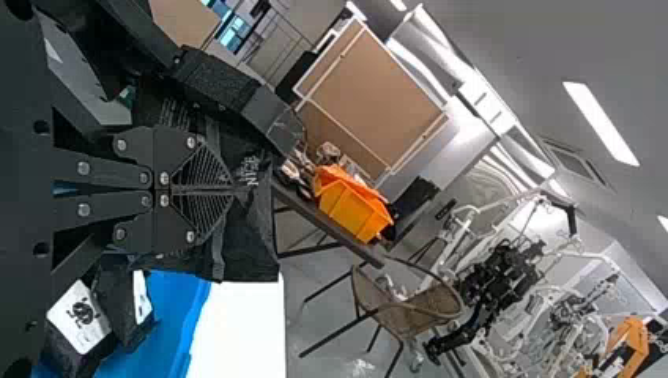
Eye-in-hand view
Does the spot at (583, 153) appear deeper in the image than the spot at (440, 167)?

No

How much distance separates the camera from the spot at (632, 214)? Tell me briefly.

The depth of the spot at (632, 214) is 14.7 feet.

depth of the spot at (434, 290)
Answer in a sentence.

Looking through the camera, the spot at (434, 290) is about 6.8 feet away.

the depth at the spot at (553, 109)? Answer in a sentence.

From the lens, the spot at (553, 109) is about 12.3 feet away.

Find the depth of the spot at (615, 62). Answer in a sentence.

The photo places the spot at (615, 62) at a depth of 8.5 feet.

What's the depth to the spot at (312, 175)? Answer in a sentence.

The range from the camera to the spot at (312, 175) is 5.4 feet.

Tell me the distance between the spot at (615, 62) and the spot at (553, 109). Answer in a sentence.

From the spot at (615, 62) to the spot at (553, 109) it is 3.9 feet.

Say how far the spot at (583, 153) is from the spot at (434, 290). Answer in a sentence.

Measured point to point, the spot at (583, 153) and the spot at (434, 290) are 10.7 feet apart.

